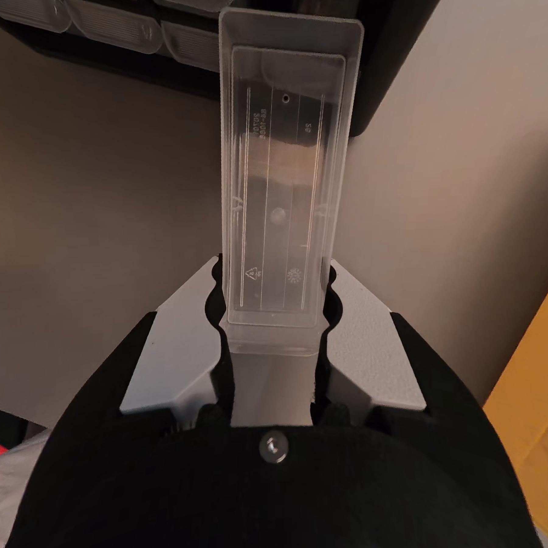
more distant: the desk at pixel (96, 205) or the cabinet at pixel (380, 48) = The desk.
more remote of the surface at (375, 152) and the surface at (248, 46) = The surface at (375, 152).
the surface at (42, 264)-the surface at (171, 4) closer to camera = The surface at (171, 4).
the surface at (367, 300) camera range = 9.6 cm.
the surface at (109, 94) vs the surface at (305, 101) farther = The surface at (109, 94).
